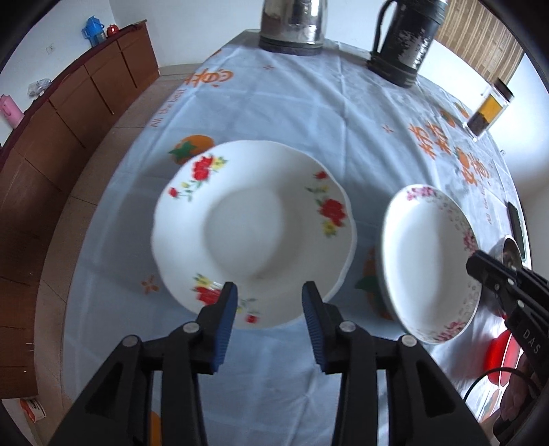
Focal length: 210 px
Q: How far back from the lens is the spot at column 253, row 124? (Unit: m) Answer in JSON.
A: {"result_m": 0.254}
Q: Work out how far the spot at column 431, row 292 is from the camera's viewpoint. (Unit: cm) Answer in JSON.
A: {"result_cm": 18.4}
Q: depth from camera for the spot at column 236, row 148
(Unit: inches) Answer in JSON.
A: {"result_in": 8.0}
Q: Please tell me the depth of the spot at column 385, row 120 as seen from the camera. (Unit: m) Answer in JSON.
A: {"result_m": 0.279}
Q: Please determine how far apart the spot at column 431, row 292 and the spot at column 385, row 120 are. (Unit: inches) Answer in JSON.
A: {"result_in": 11.0}
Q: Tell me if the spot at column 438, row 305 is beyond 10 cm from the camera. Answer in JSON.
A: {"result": true}
